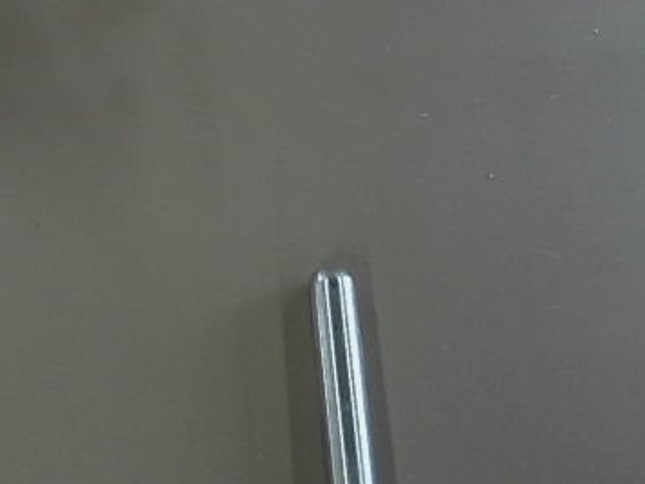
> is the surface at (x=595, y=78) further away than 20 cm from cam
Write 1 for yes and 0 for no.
1
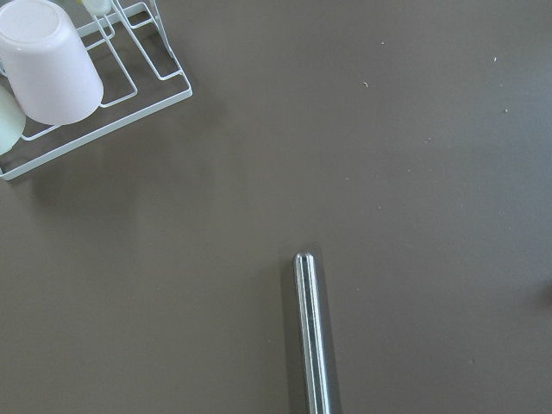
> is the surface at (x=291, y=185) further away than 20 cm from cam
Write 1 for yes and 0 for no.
1
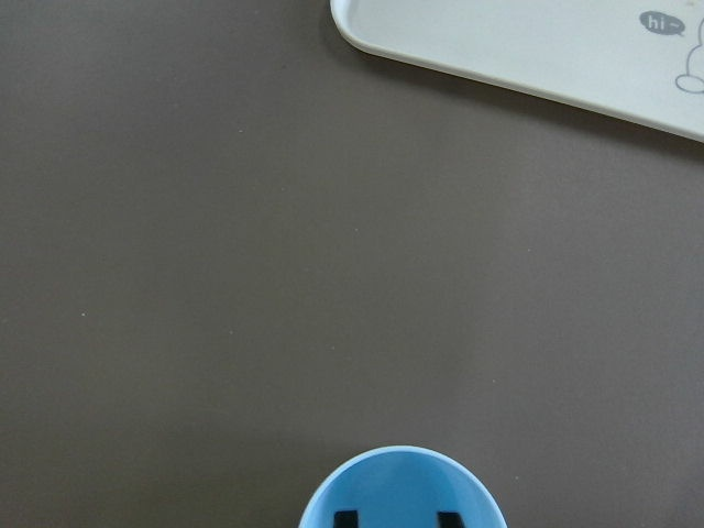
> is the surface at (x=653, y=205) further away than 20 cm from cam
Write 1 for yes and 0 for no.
1
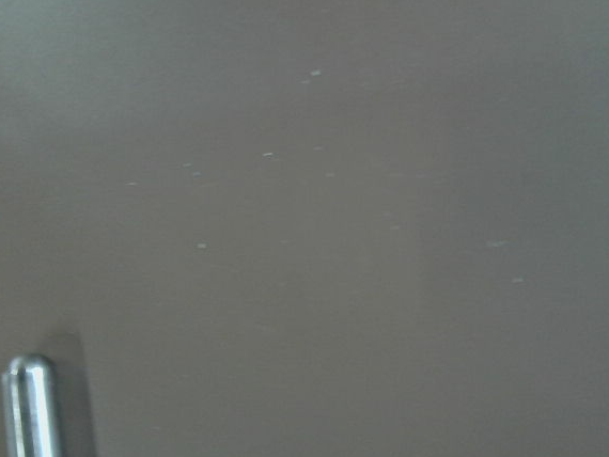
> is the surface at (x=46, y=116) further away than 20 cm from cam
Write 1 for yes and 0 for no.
1
